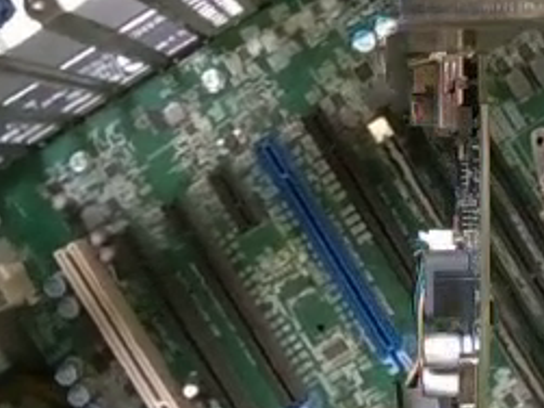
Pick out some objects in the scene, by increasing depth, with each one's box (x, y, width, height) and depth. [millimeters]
blue pcie slot: [256, 137, 149, 230]; 310 mm
black ram slot: [165, 204, 141, 204]; 312 mm
black ram slot: [303, 113, 113, 176]; 312 mm

